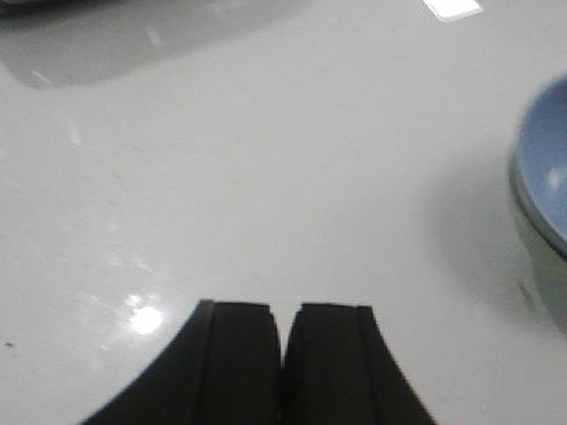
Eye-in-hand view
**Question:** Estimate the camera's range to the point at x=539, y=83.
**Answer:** 49.6 centimeters

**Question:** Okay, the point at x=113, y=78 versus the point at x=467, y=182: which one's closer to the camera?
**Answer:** the point at x=467, y=182

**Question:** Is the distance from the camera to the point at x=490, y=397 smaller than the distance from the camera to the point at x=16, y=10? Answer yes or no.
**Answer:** yes

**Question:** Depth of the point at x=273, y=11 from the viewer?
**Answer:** 57.1 centimeters

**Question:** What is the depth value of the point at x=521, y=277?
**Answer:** 40.2 centimeters

